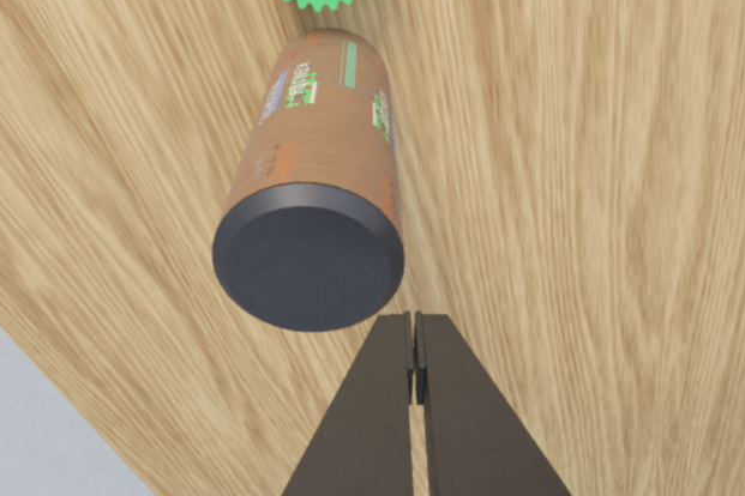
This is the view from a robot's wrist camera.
**sideways move needed to align with the can (centimeters)? Tell me briefly.**
About 2.3 centimetres left, I think.

**my fingertips and point 158,5, less than 40 centimetres apart?**
Yes.

**What is the depth value of the can (centimeters)? Tell me briefly.**
14.4 centimetres from the camera.

**If the gripper were to line up with point 637,30, would it shift left or right? Tell me briefly.**
Right!

